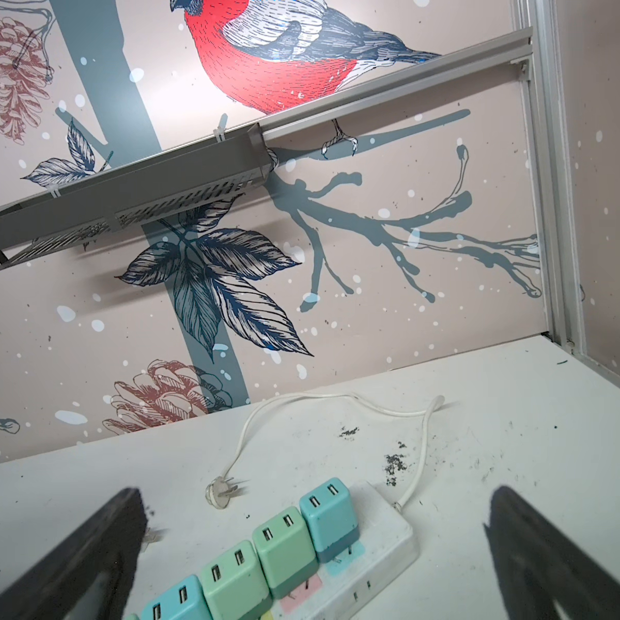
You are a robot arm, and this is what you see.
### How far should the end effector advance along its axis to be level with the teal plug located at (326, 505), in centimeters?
12.3 cm.

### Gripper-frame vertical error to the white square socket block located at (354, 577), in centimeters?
21.5 cm down.

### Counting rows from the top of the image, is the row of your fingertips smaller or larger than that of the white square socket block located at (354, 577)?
Smaller.

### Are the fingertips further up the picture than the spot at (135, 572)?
Yes.

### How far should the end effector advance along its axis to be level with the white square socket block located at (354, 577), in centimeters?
9.1 cm.

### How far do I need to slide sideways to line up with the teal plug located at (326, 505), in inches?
0.4 in to the right.

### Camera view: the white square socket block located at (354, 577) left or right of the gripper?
Right.

